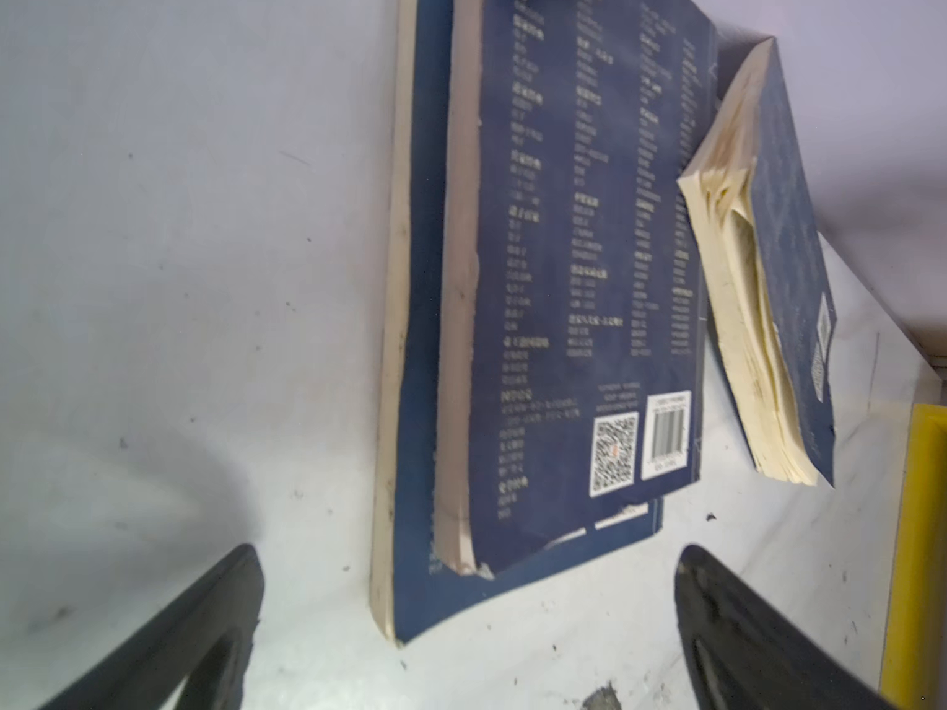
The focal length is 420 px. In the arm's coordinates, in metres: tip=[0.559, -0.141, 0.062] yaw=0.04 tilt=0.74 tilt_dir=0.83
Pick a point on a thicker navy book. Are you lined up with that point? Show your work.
Thicker navy book: pixel (585, 55)
Where the gripper would land if it went straight down: (423, 535)
Gap right in the picture: about 0.044 m
Gap up in the picture: about 0.130 m
Picture right, in the arm's axes = (cos(yaw), sin(yaw)) = (cos(0.04), sin(0.04)) = (0.999, 0.040)
Picture up, in the arm's axes = (-sin(yaw), cos(yaw)) = (-0.040, 0.999)
Move = gap right * picture right + gap up * picture up = 0.044 * (0.999, 0.040) + 0.130 * (-0.040, 0.999) = (0.039, 0.132) m
New position = tip + move = (0.559, -0.141) + (0.039, 0.132) = (0.598, -0.009) m
Distance to move = sqrt(0.039^2 + 0.132^2) = 0.138 m
Lined up (within 0.02 m)? 0.138 >= 0.02, so no
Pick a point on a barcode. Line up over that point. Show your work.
Barcode: pixel (667, 409)
Where the gripper would land if it went straight down: (423, 535)
Gap right in the picture: about 0.101 m
Gap up in the picture: about 0.025 m
Picture right, in the arm's axes = (cos(yaw), sin(yaw)) = (cos(0.04), sin(0.04)) = (0.999, 0.040)
Picture up, in the arm's axes = (-sin(yaw), cos(yaw)) = (-0.040, 0.999)
Move = gap right * picture right + gap up * picture up = 0.101 * (0.999, 0.040) + 0.025 * (-0.040, 0.999) = (0.100, 0.029) m
New position = tip + move = (0.559, -0.141) + (0.100, 0.029) = (0.659, -0.112) m
Distance to move = sqrt(0.100^2 + 0.029^2) = 0.104 m
Lined up to begin with (within 0.02 m)? 0.104 >= 0.02, so no
